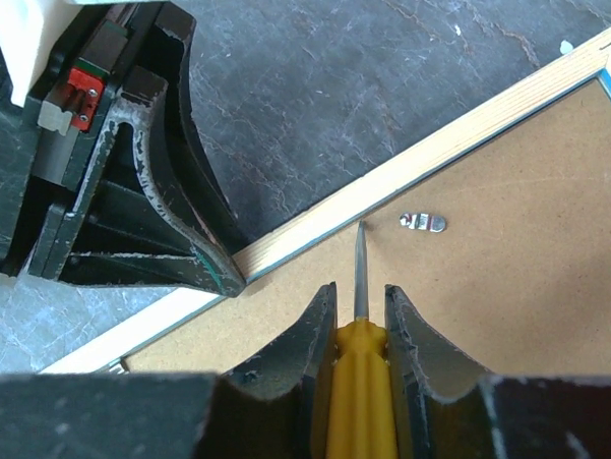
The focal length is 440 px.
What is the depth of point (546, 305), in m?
0.21
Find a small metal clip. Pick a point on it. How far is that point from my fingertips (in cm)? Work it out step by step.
Where the fingertips would meet: at (363, 295), depth ≈ 15.0 cm
Small metal clip: at (419, 221), depth ≈ 21.9 cm
Ahead = object depth - fingertip depth = 21.9 - 15.0 = 6.9 cm
Right of the fingertips ≈ 2.7 cm
Down from the fingertips ≈ -2.9 cm
Distance = √(ahead² + right² + down²) = √(6.9² + 2.7² + (-2.9)²) = 8.0 cm
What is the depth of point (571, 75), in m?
0.20
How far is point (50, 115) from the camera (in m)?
0.11
